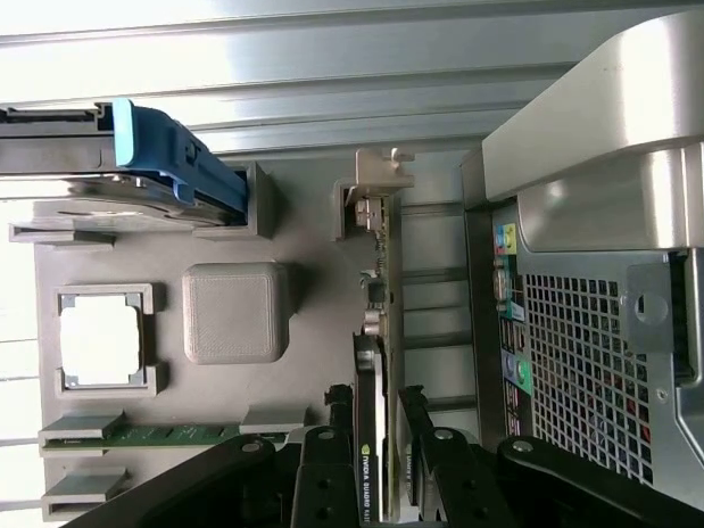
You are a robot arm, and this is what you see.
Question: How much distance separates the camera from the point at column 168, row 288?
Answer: Estimated at 27 centimetres.

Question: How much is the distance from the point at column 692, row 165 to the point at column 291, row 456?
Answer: roughly 12 centimetres

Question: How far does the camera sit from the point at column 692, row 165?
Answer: Approximately 11 centimetres.

